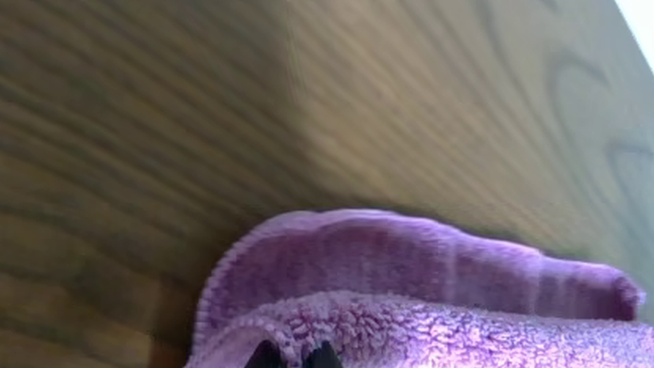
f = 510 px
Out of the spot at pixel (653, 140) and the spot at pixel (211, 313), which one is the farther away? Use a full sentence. Of the spot at pixel (653, 140) and the spot at pixel (211, 313), the more remote from the camera is the spot at pixel (653, 140).
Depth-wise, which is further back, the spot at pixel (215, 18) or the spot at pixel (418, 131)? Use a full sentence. When the spot at pixel (215, 18) and the spot at pixel (418, 131) are compared by camera distance, the farther is the spot at pixel (418, 131).
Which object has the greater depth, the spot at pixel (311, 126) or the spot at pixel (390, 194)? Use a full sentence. Of the spot at pixel (311, 126) and the spot at pixel (390, 194), the more remote from the camera is the spot at pixel (390, 194).
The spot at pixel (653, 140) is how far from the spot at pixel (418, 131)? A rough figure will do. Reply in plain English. Straight-line distance, the spot at pixel (418, 131) to the spot at pixel (653, 140): 13 in.
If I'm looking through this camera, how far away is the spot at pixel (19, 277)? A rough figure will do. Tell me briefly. The spot at pixel (19, 277) sits 4 in from the camera.
